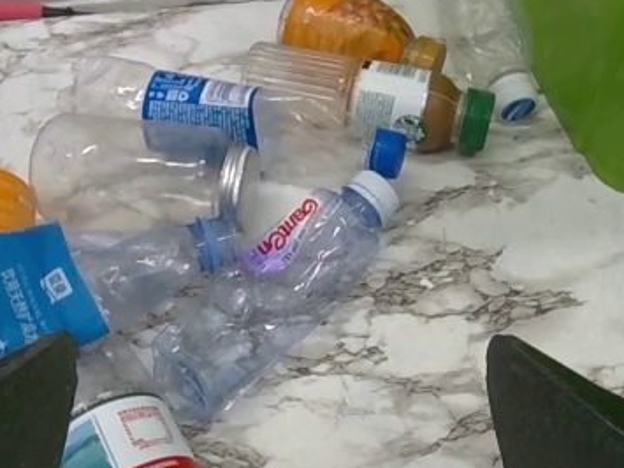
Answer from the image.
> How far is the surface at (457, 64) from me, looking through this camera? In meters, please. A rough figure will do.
0.53 m.
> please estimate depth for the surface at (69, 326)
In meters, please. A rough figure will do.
0.33 m.
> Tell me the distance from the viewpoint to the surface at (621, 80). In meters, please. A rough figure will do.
0.41 m.
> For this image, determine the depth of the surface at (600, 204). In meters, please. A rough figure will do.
0.45 m.
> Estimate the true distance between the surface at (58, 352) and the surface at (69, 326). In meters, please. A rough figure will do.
0.20 m.
